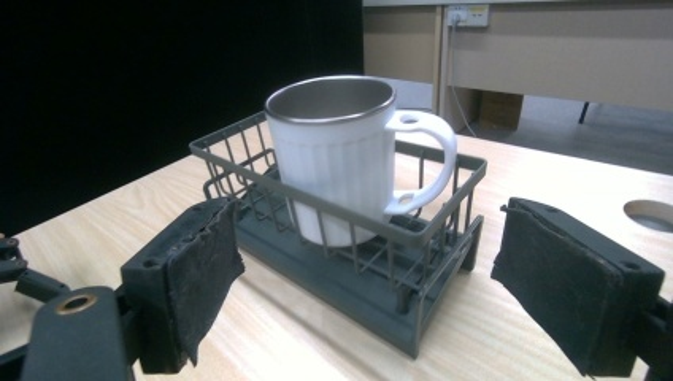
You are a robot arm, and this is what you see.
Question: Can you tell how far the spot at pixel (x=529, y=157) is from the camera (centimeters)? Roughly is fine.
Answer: 43 centimeters

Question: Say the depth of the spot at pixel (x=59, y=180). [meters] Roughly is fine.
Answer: 0.82 meters

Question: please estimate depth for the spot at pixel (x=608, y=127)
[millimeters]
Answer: 1822 millimeters

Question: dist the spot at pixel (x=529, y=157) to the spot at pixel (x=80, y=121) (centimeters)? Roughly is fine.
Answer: 95 centimeters

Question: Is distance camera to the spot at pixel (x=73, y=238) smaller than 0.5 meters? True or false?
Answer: True

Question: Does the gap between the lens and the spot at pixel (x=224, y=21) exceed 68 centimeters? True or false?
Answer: True

